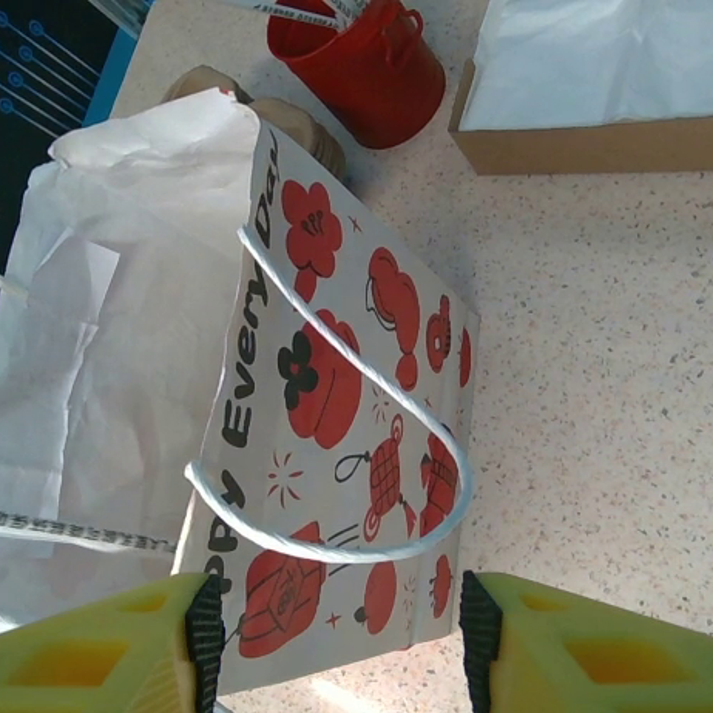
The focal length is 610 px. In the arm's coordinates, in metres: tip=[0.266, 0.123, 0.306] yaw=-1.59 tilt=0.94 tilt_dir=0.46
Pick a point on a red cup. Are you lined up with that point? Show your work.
Red cup: pixel (375, 73)
Going straight down, the gripper lands at: (628, 591)
Error right in the image ~ -0.101 m
Error up in the image ~ 0.354 m
Image right, in the arm's axes = (cos(yaw), sin(yaw)) = (cos(-1.59), sin(-1.59)) = (-0.019, -1.000)
Image up, in the arm's axes = (-sin(yaw), cos(yaw)) = (1.000, -0.019)
Move = error right * image right + error up * image up = -0.101 * (-0.019, -1.000) + 0.354 * (1.000, -0.019) = (0.356, 0.094) m
Goal = tip + move = (0.266, 0.123) + (0.356, 0.094) = (0.622, 0.217) m
Distance to move = sqrt(0.356**2 + 0.094**2) = 0.368 m
Lined up (within 0.02 m)? 0.368 >= 0.02, so no
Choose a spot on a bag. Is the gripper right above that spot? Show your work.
Bag: pixel (135, 309)
Going straight down, the gripper lands at: (628, 591)
Error right in the image ~ -0.191 m
Error up in the image ~ 0.143 m
Image right, in the arm's axes = (cos(yaw), sin(yaw)) = (cos(-1.59), sin(-1.59)) = (-0.019, -1.000)
Image up, in the arm's axes = (-sin(yaw), cos(yaw)) = (1.000, -0.019)
Move = error right * image right + error up * image up = -0.191 * (-0.019, -1.000) + 0.143 * (1.000, -0.019) = (0.147, 0.188) m
Goal = tip + move = (0.266, 0.123) + (0.147, 0.188) = (0.413, 0.311) m
Distance to move = sqrt(0.147**2 + 0.188**2) = 0.239 m
Lined up (within 0.02 m)? 0.239 >= 0.02, so no
